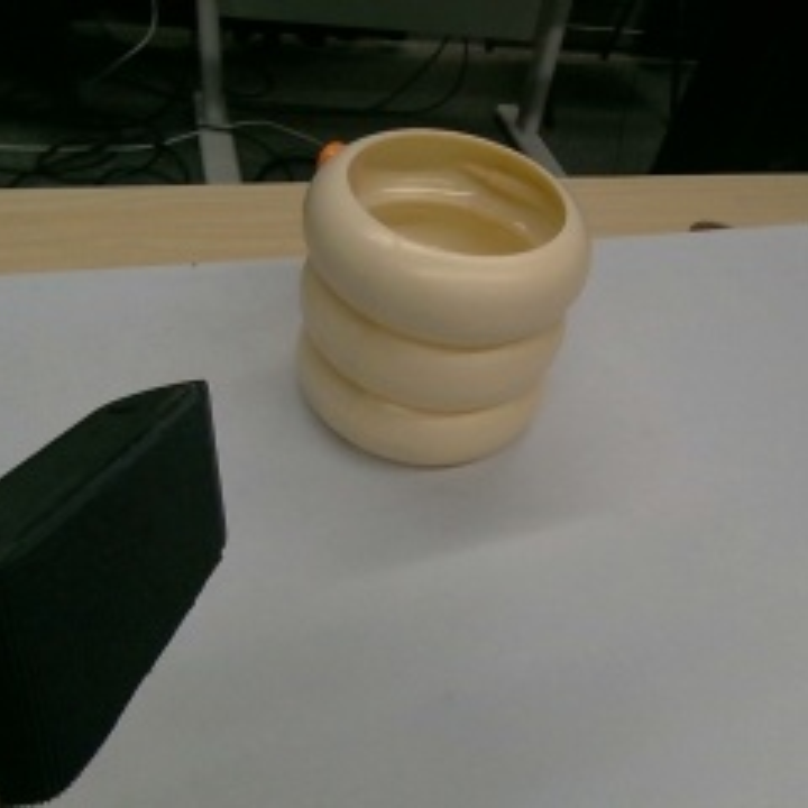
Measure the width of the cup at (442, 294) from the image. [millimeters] Approx. 96mm.
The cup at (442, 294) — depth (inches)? Approx. 9.0in.
